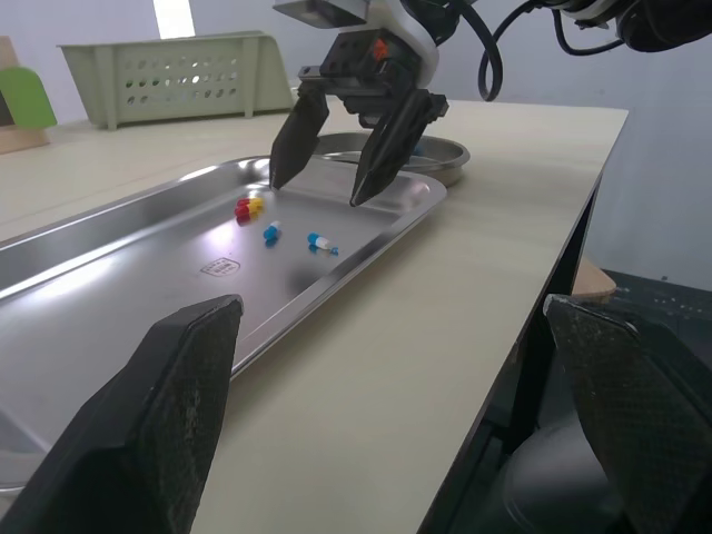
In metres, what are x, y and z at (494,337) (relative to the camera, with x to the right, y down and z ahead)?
(0.064, 0.036, 0.211)

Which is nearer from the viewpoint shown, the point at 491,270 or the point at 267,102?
the point at 491,270

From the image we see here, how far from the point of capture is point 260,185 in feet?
1.30

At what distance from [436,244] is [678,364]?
229 mm

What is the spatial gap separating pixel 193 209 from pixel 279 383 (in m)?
0.22

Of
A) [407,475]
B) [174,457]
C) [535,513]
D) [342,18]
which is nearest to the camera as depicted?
[174,457]

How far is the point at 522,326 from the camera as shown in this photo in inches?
8.61

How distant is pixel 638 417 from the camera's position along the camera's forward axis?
0.07m

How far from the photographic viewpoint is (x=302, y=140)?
0.955ft

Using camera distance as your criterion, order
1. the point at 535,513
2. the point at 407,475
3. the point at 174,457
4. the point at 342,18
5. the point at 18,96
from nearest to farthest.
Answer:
1. the point at 174,457
2. the point at 407,475
3. the point at 342,18
4. the point at 535,513
5. the point at 18,96

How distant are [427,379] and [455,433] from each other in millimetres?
29

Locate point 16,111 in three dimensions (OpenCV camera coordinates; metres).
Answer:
(-0.446, -0.194, 0.556)

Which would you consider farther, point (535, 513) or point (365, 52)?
point (535, 513)

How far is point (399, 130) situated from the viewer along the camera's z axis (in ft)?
0.80

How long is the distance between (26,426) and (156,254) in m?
0.14

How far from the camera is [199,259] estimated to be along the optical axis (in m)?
0.29

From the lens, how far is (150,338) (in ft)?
0.24

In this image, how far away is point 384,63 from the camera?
0.811 feet

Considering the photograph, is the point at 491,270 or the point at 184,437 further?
the point at 491,270

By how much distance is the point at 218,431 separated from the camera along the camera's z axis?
0.276 feet

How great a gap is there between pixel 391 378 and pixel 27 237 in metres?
0.24

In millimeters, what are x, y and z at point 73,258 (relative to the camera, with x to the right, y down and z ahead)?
(-187, -3, 281)

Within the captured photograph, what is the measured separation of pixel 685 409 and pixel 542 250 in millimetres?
235
